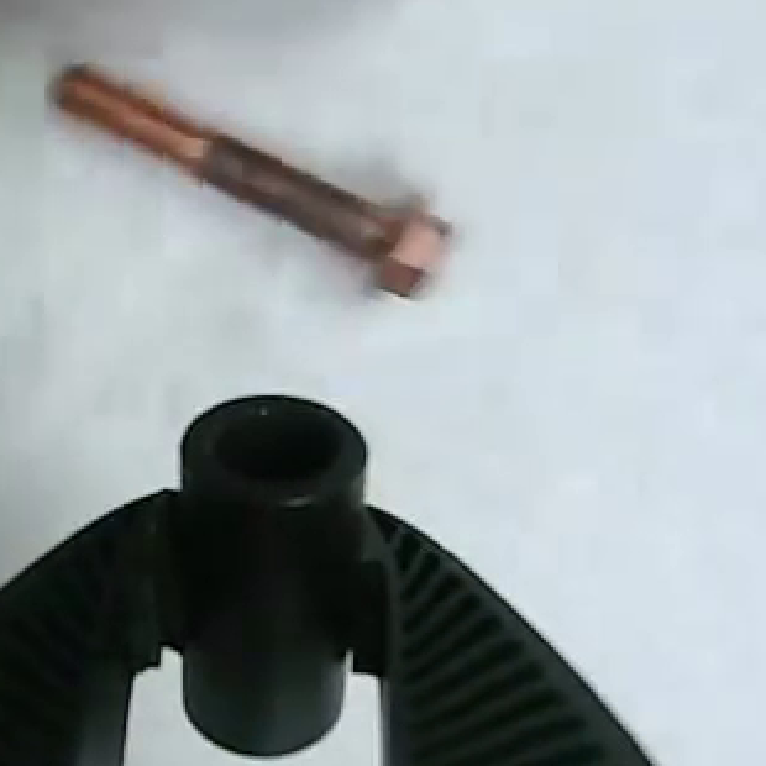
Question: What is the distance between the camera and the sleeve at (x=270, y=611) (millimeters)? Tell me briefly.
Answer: The sleeve at (x=270, y=611) appears at a camera distance of 122mm.

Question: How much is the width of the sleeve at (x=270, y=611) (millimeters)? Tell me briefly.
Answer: The sleeve at (x=270, y=611) is roughly 23mm across.

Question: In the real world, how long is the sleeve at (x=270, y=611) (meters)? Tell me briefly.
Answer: Taking its longest dimension, the sleeve at (x=270, y=611) measures about 0.043m.

